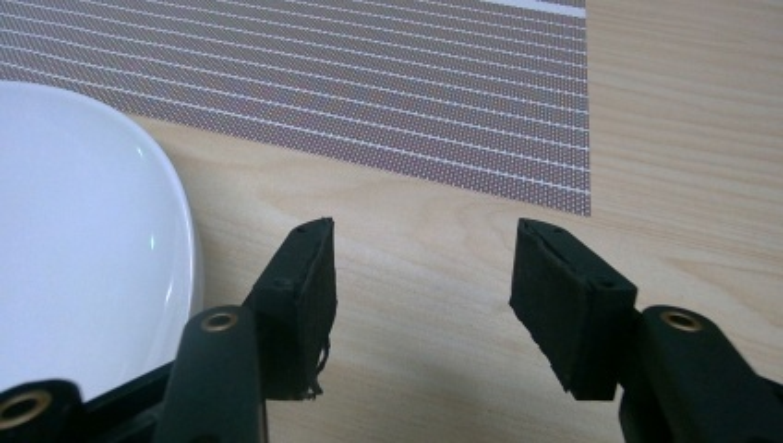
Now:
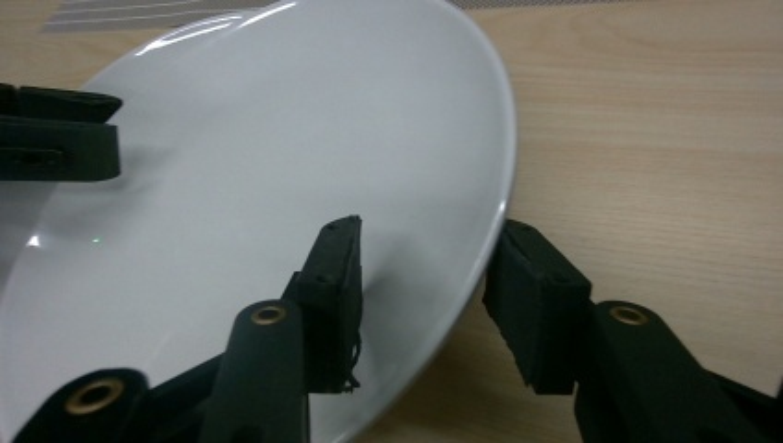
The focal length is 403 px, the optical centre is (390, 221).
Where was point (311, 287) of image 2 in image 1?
on the gripper
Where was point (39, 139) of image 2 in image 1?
out of view
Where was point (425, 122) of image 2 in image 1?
hidden
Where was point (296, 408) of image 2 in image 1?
on the gripper
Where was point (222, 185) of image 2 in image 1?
out of view
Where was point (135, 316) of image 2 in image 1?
out of view
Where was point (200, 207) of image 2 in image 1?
out of view
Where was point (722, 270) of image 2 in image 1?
out of view
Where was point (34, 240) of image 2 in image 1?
out of view
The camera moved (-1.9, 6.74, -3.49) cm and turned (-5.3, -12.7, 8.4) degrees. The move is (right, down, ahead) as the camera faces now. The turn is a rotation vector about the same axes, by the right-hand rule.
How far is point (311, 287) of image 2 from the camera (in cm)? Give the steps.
Match in image 1: it moves with the camera, so can't triangulate
Estimated depth ≈ 6.9 cm
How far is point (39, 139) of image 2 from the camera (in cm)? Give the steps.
Match in image 1: out of view, so can't triangulate
Estimated depth ≈ 14.9 cm
